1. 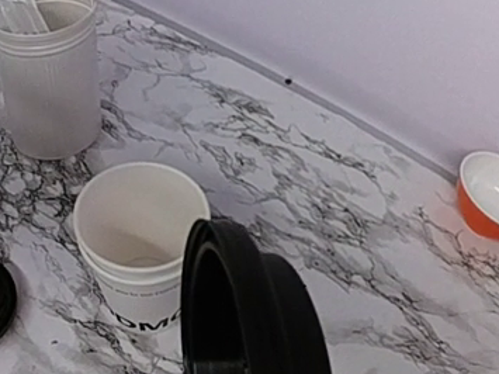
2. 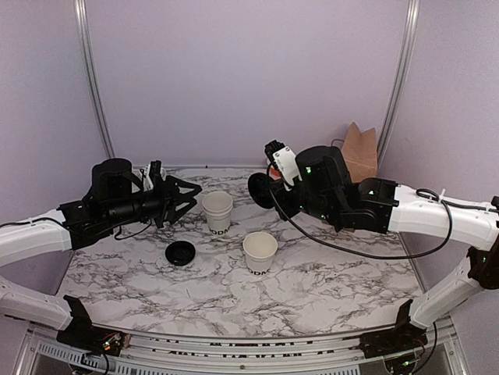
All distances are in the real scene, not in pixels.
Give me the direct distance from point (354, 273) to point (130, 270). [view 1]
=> ~24.7cm
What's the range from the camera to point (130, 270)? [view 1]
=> ~27.7cm
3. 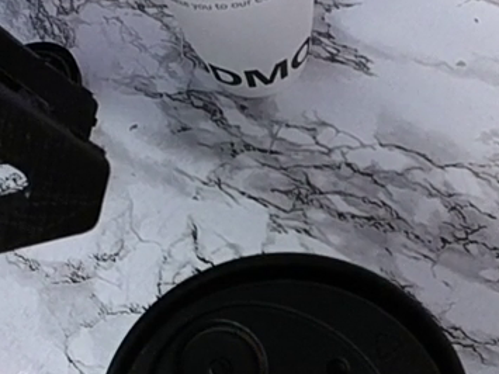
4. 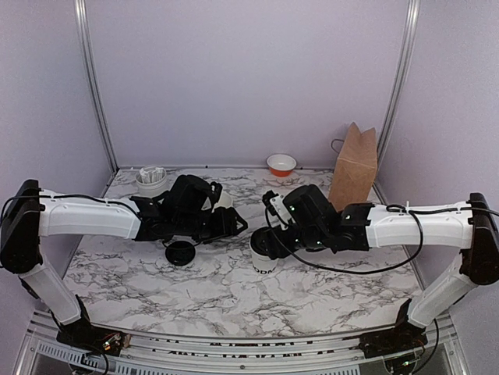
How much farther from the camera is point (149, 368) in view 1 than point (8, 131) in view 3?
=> 28.6cm
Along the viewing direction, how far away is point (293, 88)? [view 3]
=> ~27.7cm
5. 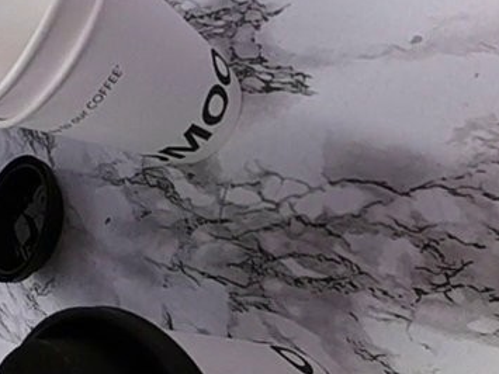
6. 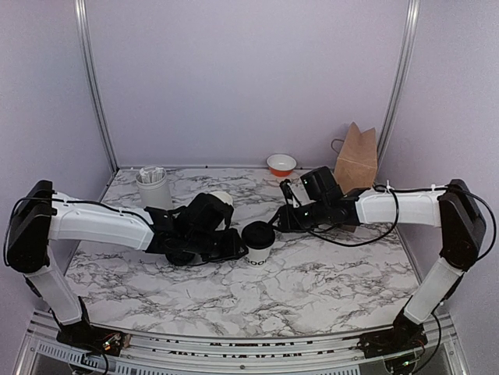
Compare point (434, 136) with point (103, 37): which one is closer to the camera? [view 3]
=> Point (434, 136)
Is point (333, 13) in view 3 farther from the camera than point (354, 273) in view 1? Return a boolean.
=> False
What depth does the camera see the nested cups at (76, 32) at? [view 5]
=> ~15.0cm
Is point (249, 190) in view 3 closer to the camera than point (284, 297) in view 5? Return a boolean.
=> False
